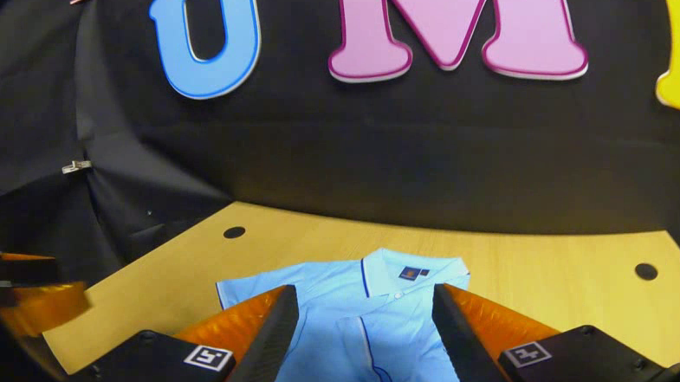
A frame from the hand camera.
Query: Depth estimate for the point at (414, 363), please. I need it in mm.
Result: 258 millimeters
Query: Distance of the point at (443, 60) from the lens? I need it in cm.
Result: 29.5 centimeters
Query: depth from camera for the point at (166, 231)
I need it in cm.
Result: 77.3 centimeters
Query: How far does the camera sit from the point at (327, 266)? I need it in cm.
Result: 46.2 centimeters
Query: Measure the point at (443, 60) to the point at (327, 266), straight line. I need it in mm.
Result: 400 millimeters
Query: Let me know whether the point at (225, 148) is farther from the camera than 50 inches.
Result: nope
